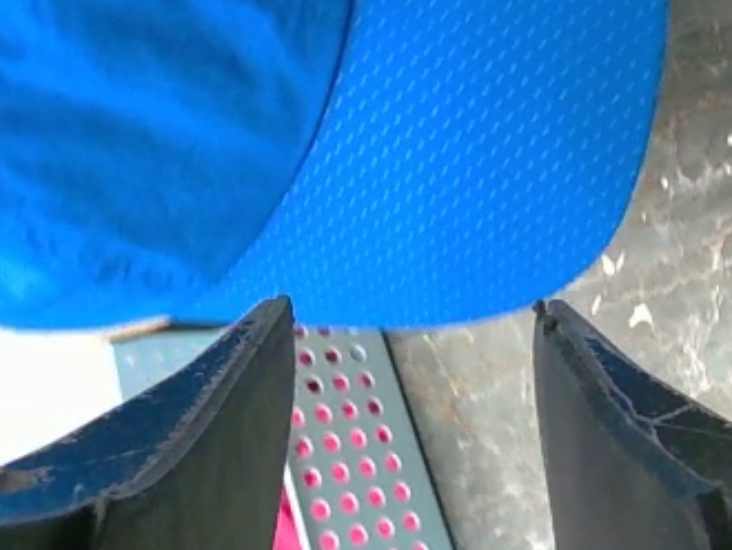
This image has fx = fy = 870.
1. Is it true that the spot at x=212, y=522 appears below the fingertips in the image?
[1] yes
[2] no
1
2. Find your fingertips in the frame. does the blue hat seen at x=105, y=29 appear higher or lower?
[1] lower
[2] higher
2
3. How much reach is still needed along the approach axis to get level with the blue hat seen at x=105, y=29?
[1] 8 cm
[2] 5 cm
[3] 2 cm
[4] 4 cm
1
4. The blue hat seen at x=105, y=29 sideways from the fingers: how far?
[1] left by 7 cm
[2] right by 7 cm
1
